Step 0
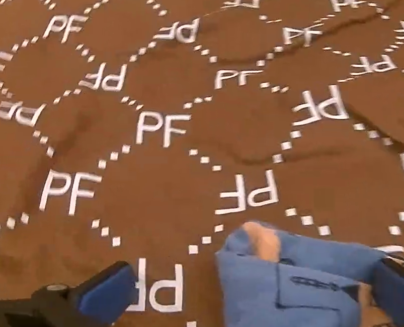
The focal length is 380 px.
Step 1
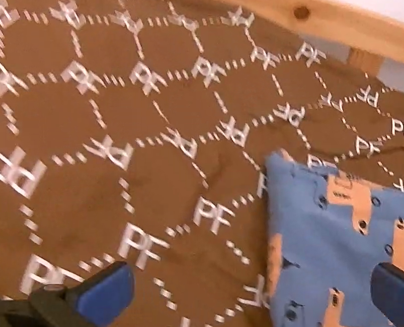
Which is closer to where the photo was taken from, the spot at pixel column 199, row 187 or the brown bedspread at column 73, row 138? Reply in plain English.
The closer one is the brown bedspread at column 73, row 138.

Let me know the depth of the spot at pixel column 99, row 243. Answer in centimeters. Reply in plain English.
The camera is 23.5 centimeters from the spot at pixel column 99, row 243.

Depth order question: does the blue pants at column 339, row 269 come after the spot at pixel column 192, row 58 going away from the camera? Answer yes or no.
No.

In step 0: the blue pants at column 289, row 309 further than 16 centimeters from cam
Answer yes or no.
No.

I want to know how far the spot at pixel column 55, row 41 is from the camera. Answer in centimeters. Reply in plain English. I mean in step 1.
I'd estimate 28.7 centimeters.

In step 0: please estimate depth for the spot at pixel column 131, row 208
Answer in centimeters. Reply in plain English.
I'd estimate 19.1 centimeters.

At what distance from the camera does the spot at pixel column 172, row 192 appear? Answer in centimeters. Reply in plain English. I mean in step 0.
The depth is 19.8 centimeters.

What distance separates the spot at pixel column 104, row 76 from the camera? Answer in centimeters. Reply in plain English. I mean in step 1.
The depth is 30.8 centimeters.

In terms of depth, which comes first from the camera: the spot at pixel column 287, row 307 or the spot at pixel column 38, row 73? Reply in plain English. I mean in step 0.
Closer: the spot at pixel column 287, row 307

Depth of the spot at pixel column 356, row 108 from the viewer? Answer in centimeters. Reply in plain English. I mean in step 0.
Depth: 20.0 centimeters.

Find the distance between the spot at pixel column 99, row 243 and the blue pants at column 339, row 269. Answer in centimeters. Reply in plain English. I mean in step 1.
It comes to 17.2 centimeters.

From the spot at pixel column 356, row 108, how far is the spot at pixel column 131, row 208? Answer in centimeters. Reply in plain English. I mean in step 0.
It comes to 13.6 centimeters.

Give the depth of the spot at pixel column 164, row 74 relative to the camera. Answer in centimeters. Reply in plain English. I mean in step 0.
Depth: 26.5 centimeters.

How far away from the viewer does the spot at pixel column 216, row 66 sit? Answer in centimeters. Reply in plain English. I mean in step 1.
Looks like 38.9 centimeters.

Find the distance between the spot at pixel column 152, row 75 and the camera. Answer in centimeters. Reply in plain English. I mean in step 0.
Depth: 26.6 centimeters.

